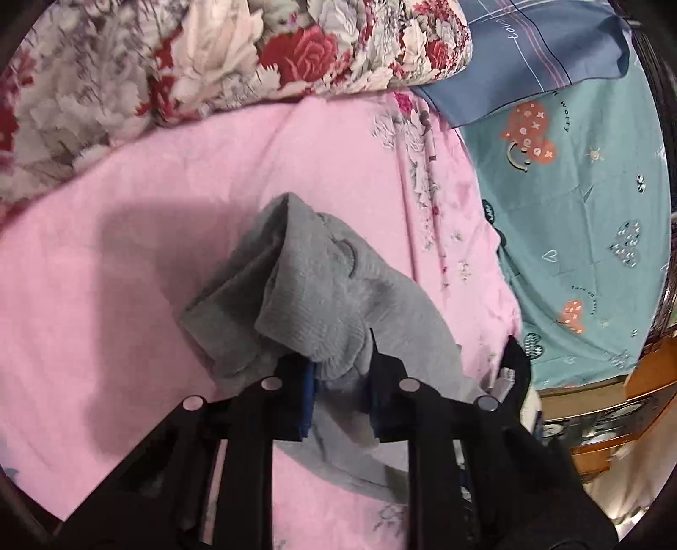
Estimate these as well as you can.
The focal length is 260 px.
Next: point (202, 178) or the pink sheet located at (127, 262), which is closer to the camera?
=> the pink sheet located at (127, 262)
How far from the camera would you say point (479, 89) is in millimeters?
=> approx. 380 mm
What is the depth value of point (449, 222) in millimeters?
=> approx. 423 mm
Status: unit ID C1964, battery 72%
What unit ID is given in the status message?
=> C1964
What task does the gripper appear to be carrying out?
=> It seems to be handling or folding a grey cloth item.
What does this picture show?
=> It shows a gripper at a piece of grey fabric lying on a pink floral sheet, with other patterned fabrics around it.
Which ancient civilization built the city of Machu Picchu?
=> The Inca civilization built Machu Picchu.
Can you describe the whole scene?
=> A black two-fingered gripper is holding a crumpled grey piece of fabric over a pink sheet with floral patterns. A floral-printed fabric lies along the top left, and blue and teal fabrics are at the upper right. Some wooden furniture is partly visible at the right edge.
Can you tell how far point (445, 314) is from the camera in millimeters?
=> approx. 369 mm
